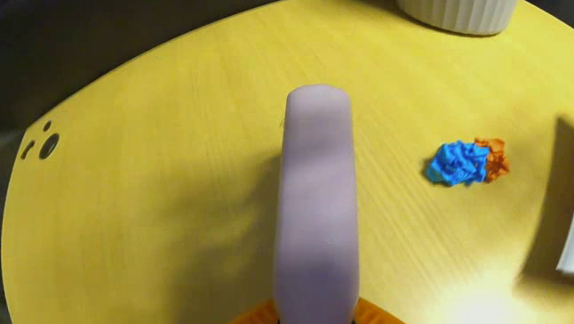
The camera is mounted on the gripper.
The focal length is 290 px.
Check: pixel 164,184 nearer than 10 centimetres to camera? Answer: no
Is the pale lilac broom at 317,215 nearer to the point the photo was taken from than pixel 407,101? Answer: yes
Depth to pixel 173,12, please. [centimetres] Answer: About 32.4 centimetres from the camera.
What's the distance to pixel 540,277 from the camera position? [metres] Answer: About 0.125 metres from the camera.
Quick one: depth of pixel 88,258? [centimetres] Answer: Somewhere near 20.1 centimetres.
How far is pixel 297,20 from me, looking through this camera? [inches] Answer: I'd estimate 13.0 inches.
